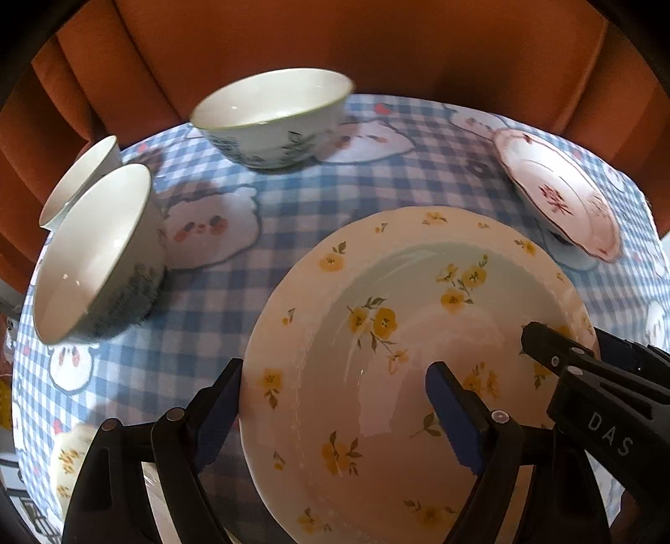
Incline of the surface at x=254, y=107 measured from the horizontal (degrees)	60°
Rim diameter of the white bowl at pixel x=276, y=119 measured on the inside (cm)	12 centimeters
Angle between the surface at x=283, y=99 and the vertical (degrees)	32°
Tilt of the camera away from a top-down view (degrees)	28°
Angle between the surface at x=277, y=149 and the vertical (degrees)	20°
